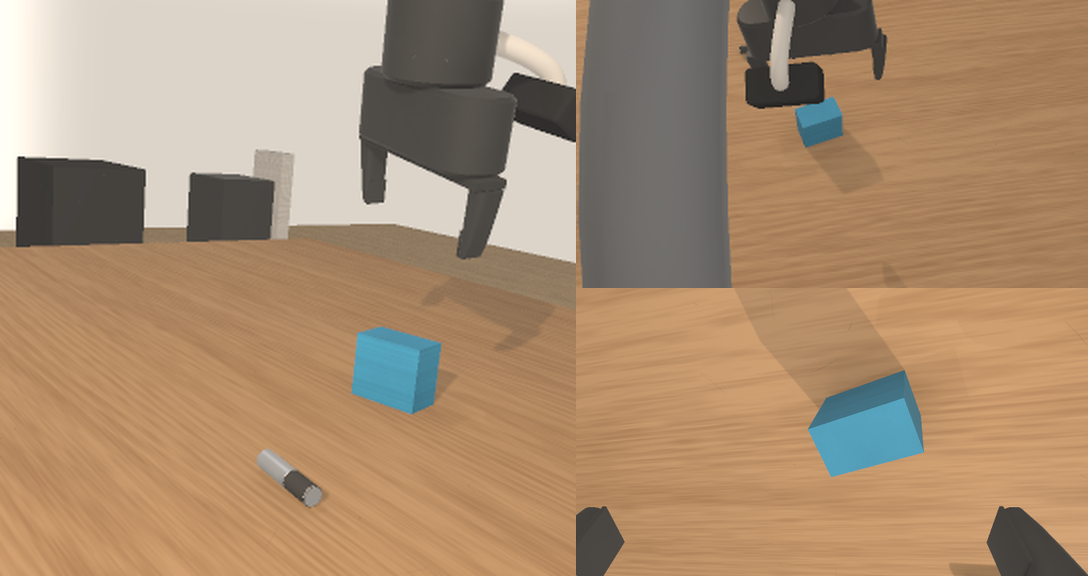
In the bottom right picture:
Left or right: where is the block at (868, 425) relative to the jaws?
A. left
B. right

B

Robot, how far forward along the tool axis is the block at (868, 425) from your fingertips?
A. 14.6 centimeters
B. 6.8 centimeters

B

